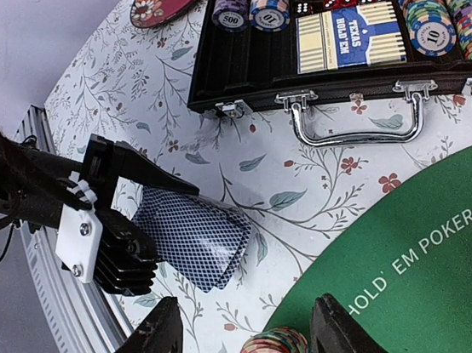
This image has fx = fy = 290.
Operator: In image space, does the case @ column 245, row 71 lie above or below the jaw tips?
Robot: above
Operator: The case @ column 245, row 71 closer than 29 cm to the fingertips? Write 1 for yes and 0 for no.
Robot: 1
